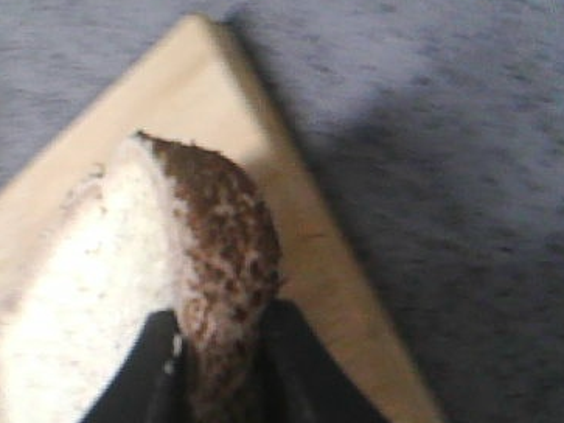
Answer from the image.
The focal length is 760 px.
Prompt: The surface at 39,90 — depth?
Response: 294 mm.

Prompt: The surface at 230,56 — depth?
Response: 226 mm.

Prompt: The surface at 250,356 — depth?
Response: 101 mm.

Prompt: The surface at 232,165 — depth?
Response: 118 mm.

Prompt: The surface at 92,237 — depth?
Response: 171 mm.

Prompt: The surface at 474,296 — depth?
Response: 182 mm.

Prompt: If you measured straight from the surface at 39,90 to the surface at 474,296 with a ruler, what would you get?
Response: 191 mm.

